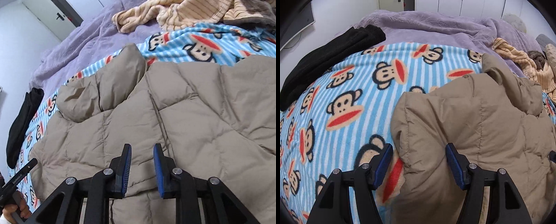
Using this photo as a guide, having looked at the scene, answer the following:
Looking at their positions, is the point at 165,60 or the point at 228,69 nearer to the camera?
the point at 228,69

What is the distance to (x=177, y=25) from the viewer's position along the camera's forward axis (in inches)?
10.26

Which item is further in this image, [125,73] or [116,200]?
[125,73]

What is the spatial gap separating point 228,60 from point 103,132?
25.0 cm

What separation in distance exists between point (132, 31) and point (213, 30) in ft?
0.981

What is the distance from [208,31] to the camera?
0.209m

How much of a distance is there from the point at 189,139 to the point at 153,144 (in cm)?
4.7

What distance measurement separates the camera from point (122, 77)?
0.210 metres

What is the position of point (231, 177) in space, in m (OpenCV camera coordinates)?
(0.103, 0.071, 0.094)

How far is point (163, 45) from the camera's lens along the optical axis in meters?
0.252

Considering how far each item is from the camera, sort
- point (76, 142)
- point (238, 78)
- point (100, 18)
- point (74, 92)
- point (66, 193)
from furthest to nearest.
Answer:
point (100, 18) > point (74, 92) > point (76, 142) > point (238, 78) > point (66, 193)

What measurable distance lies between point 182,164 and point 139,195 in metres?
0.069

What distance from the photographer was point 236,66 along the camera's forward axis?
0.132 metres

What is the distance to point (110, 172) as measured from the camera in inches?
3.00

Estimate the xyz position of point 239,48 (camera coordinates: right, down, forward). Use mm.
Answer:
(196, -128, 160)

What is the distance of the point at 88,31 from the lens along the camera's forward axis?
478 millimetres

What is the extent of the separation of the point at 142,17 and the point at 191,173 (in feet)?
1.498

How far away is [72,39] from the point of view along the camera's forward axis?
50.3 cm

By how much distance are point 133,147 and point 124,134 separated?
24 mm

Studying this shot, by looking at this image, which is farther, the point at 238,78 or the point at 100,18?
the point at 100,18

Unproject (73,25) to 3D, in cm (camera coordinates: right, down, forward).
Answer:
(-113.2, -151.3, 157.4)

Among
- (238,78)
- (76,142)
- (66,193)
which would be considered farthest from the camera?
(76,142)

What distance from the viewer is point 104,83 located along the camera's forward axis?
22.5 centimetres
